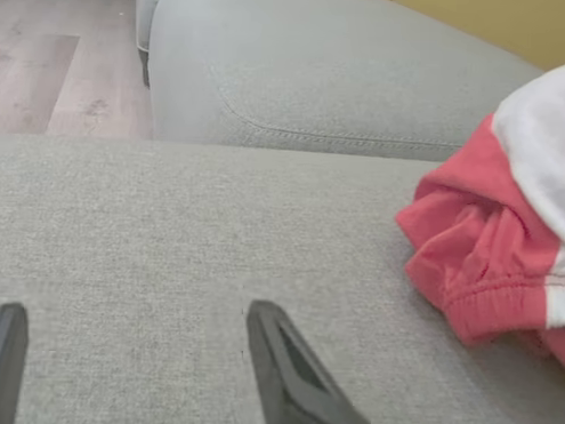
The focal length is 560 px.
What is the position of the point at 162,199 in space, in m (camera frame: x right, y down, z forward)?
(-0.062, -0.007, 0.293)

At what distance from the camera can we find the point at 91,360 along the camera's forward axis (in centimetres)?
17.7

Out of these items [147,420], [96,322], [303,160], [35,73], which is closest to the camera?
[147,420]

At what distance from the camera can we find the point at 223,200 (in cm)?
30.3

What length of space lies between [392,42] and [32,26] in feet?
5.939

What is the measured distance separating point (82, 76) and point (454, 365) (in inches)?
67.19

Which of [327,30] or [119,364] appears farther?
[327,30]

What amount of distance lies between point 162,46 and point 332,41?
457 mm

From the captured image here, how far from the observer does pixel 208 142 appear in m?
0.637

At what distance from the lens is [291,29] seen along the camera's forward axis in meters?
0.868

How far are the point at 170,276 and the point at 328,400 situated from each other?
0.155 m

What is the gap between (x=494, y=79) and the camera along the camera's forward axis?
78.7 centimetres

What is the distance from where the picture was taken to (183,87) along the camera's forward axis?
32.41 inches

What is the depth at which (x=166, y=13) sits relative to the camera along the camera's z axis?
49.72 inches

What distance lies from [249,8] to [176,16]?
0.198m

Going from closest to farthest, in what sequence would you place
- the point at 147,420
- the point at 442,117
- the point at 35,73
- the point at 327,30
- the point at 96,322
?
the point at 147,420 < the point at 96,322 < the point at 442,117 < the point at 327,30 < the point at 35,73

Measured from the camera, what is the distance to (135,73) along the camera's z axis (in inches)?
71.65

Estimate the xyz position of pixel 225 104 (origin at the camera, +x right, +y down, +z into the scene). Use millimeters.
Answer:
(-64, -118, 639)

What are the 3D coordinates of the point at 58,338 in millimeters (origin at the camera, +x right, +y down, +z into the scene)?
(-77, 44, 182)

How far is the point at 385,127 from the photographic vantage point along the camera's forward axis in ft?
2.013

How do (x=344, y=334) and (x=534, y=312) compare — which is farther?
(x=344, y=334)

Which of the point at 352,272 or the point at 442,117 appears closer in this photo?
the point at 352,272

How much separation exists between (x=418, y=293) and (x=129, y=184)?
0.155 meters
